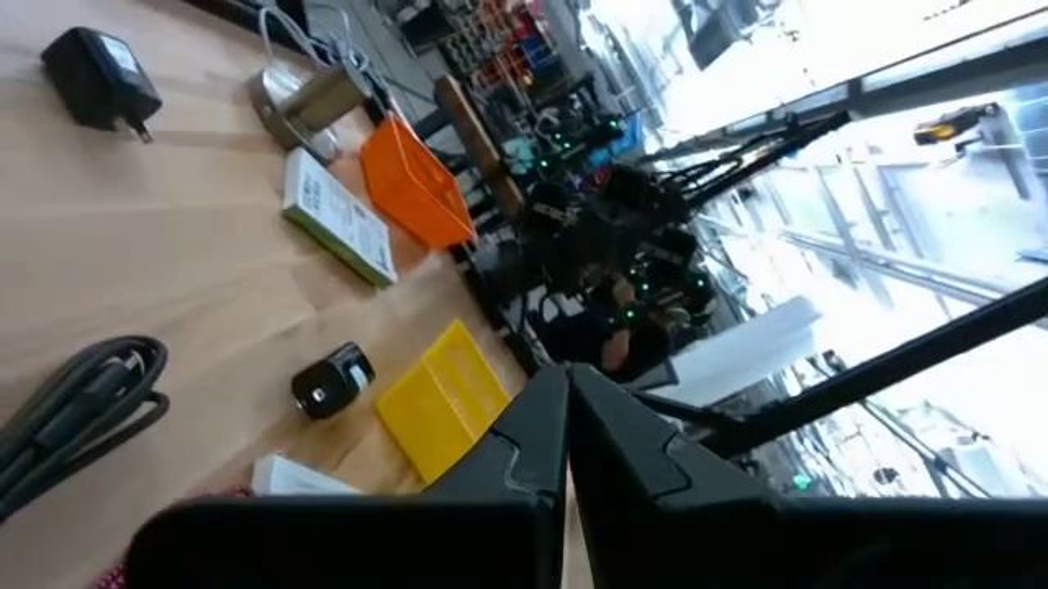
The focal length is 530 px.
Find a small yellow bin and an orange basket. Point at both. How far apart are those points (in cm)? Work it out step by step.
Small yellow bin: at (442, 406), depth ≈ 37.4 cm
Orange basket: at (413, 188), depth ≈ 58.5 cm
Gap in the image plane ≈ 20.8 cm
Depth gap = 58.5 − 37.4 = 21.1 cm
Straight-line distance = √(gap in the image plane² + depth gap²) = √(20.8² + 21.1²) = 29.6 cm
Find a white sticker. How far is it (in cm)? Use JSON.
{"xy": [118, 48], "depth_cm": 28.3}
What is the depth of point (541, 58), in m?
4.086
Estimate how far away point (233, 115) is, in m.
0.417
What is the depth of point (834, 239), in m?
3.932
